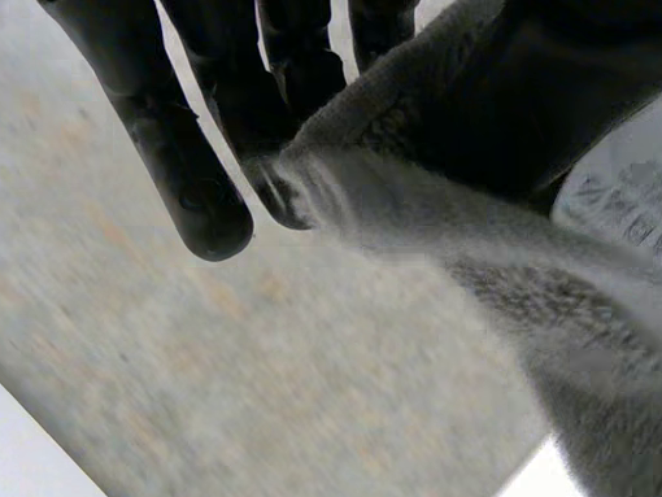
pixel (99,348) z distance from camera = 658 mm
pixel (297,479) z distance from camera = 650 mm
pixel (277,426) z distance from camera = 656 mm
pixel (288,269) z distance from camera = 678 mm
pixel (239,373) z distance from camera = 662 mm
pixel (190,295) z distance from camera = 669 mm
